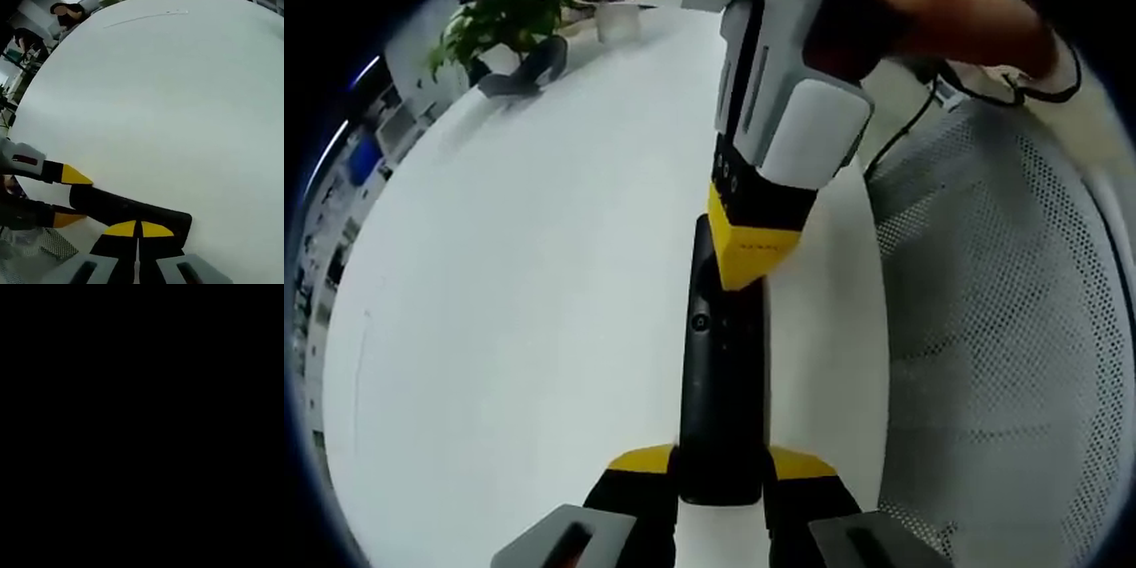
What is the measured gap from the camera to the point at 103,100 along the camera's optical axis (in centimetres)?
20.4

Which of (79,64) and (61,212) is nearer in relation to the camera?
(61,212)

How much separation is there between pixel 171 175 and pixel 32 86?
712 millimetres

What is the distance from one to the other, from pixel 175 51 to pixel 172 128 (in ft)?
0.470

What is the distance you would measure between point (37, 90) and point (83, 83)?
0.315 m

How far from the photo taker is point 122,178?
5.98 inches

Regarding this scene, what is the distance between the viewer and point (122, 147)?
16.4 centimetres

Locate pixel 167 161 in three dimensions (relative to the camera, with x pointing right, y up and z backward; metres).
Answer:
(0.026, -0.021, -0.140)

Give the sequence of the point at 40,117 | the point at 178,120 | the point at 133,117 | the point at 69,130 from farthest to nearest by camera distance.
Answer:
the point at 40,117, the point at 69,130, the point at 133,117, the point at 178,120

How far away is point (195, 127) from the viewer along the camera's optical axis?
5.52 inches

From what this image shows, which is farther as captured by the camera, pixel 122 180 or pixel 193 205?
pixel 122 180

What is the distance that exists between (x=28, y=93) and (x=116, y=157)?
1.994 feet

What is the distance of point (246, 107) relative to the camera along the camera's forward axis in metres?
0.125

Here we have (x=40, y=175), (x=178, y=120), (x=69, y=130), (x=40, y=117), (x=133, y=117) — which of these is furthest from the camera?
(x=40, y=117)

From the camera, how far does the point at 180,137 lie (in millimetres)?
143

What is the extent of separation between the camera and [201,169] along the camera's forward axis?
0.125 meters

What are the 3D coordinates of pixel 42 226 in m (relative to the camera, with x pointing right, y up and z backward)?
(-0.110, -0.090, -0.100)

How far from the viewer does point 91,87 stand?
0.230 metres

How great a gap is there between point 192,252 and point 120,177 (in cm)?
11.8

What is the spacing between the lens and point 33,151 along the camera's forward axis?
104mm

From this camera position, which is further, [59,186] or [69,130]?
[69,130]

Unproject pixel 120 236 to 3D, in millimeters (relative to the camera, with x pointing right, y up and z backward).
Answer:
(-14, -62, -74)

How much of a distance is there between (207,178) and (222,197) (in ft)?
0.082
